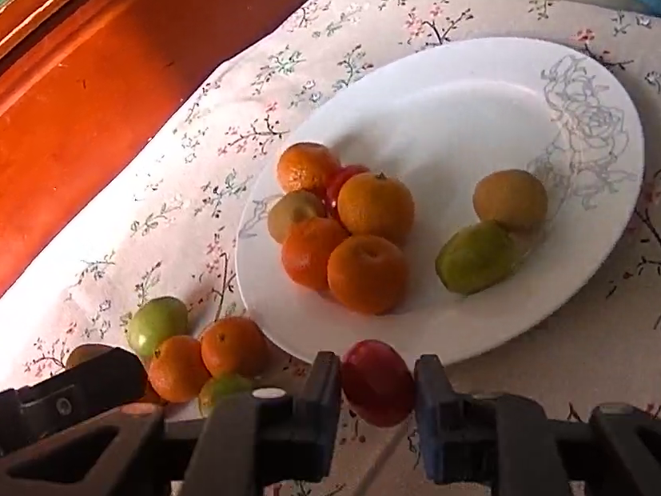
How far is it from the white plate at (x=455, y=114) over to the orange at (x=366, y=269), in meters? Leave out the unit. 0.117
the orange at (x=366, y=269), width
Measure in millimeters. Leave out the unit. 32
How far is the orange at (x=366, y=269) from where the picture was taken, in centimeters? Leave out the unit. 23.2
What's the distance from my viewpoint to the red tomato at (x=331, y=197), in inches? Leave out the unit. 11.2
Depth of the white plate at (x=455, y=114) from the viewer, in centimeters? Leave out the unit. 30.9
